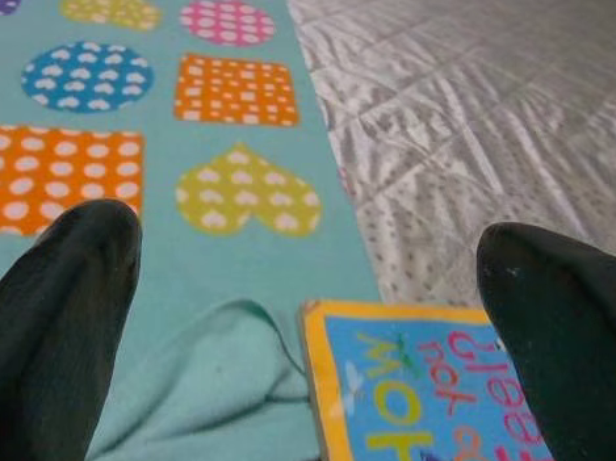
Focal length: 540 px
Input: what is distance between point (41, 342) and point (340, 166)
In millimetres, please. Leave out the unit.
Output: 484
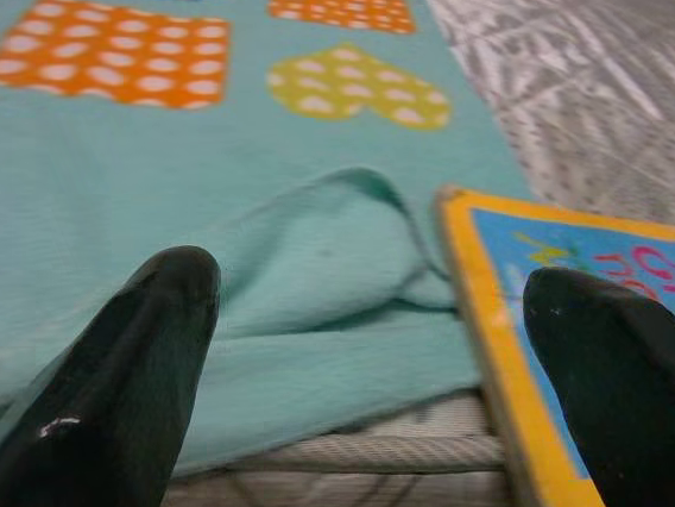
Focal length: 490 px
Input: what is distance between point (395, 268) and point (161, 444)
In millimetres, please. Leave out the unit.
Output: 138
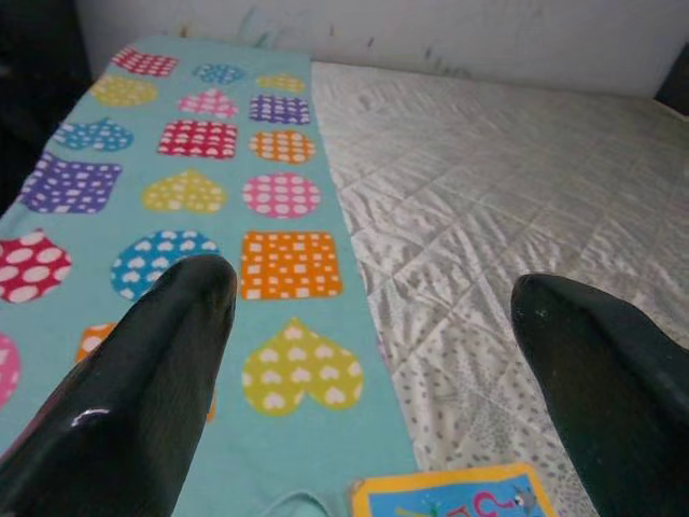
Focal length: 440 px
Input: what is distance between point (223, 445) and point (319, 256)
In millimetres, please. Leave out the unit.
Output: 292
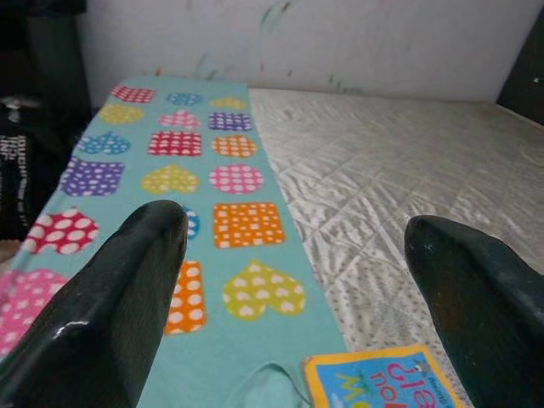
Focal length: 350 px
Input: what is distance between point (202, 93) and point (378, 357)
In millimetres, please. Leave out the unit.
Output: 1056
